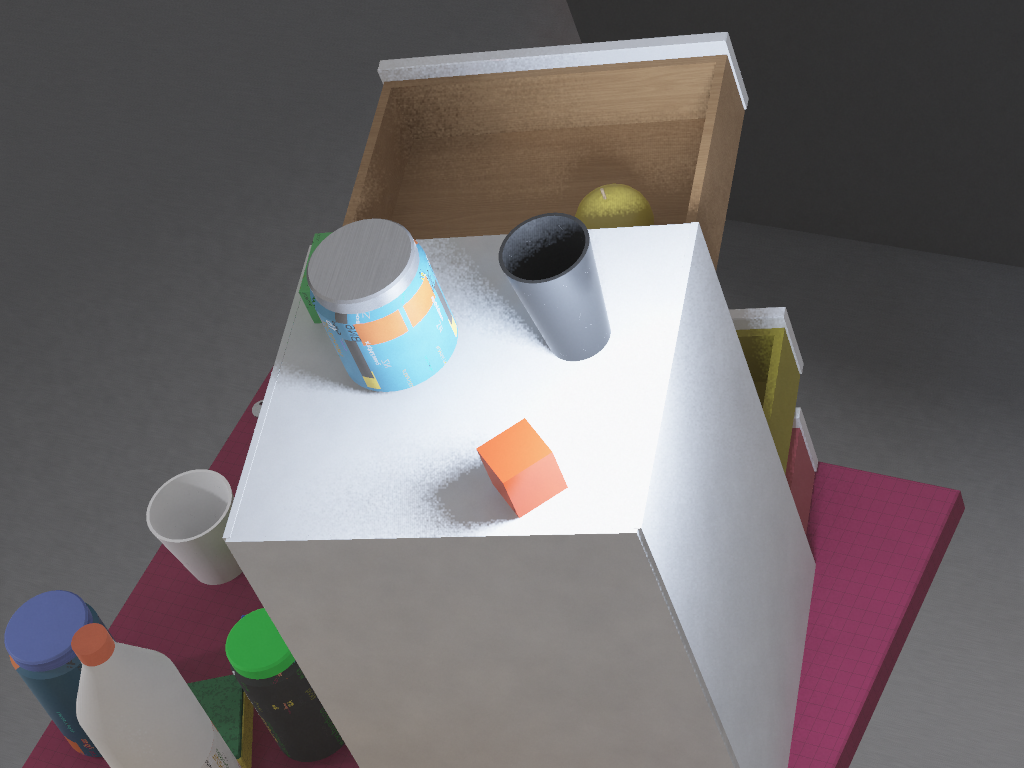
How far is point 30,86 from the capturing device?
4.52 meters

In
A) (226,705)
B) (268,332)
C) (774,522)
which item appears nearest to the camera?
(774,522)

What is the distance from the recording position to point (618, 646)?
2.05 m

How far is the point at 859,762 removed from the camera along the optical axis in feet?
10.72

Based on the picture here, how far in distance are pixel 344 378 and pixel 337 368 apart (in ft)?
0.04

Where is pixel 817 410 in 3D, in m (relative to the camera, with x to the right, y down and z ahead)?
(0.394, 0.034, 3.626)

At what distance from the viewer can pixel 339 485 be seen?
6.684ft

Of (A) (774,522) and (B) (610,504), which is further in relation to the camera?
(A) (774,522)

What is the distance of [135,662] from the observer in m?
2.21

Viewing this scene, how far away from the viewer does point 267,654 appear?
234.3 cm

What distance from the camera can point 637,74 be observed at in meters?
2.27

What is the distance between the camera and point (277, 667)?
7.669 feet

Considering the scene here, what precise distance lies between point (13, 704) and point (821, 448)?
1109mm

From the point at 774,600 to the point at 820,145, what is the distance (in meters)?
1.48

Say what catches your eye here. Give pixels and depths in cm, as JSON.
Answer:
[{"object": "bottle", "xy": [142, 708], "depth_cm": 220.7}]

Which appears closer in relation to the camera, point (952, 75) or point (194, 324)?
point (952, 75)

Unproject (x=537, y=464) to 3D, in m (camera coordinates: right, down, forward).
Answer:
(0.018, 0.056, 1.945)

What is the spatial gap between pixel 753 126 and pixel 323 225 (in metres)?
0.73
